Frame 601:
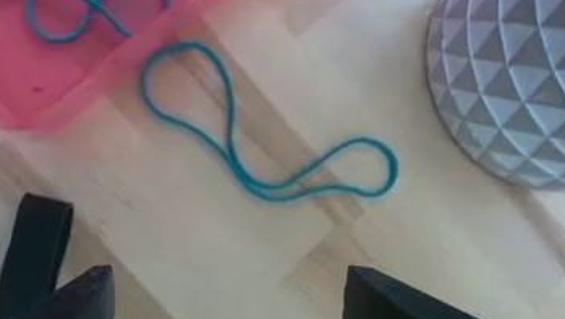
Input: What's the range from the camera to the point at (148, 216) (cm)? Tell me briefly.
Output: It's about 22.7 cm away.
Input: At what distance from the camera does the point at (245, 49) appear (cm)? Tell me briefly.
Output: Maybe 25.6 cm.
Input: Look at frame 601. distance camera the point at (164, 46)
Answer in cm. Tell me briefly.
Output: 24.2 cm, roughly.
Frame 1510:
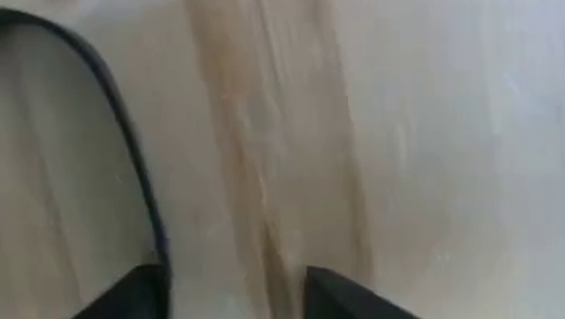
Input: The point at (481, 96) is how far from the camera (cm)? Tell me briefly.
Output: 10.6 cm from the camera.
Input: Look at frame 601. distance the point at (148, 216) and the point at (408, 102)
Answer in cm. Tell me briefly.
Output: My estimate is 14.2 cm.
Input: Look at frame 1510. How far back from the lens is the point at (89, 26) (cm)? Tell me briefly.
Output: Its depth is about 9.2 cm.
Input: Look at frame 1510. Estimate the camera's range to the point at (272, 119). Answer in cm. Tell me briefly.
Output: Roughly 10.1 cm from the viewpoint.
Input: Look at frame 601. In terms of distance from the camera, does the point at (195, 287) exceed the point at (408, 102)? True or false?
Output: False
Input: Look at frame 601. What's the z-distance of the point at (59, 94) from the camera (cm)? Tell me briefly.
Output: Maybe 22.2 cm.
